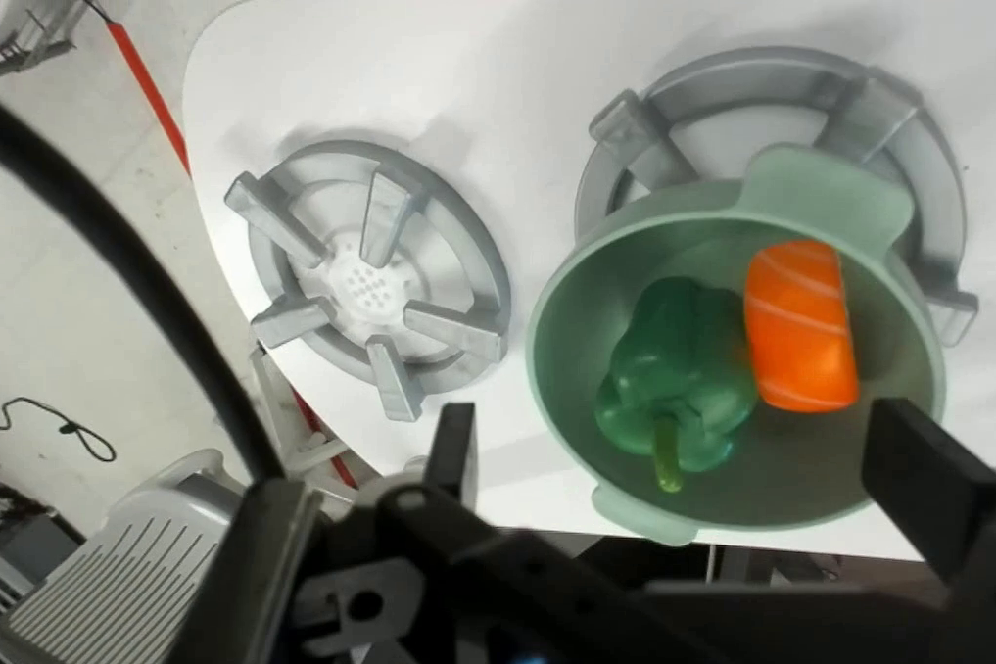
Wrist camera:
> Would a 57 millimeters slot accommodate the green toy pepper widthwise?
yes
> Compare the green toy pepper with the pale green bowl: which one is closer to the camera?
the green toy pepper
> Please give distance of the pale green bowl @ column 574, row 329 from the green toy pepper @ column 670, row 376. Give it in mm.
approx. 47 millimeters
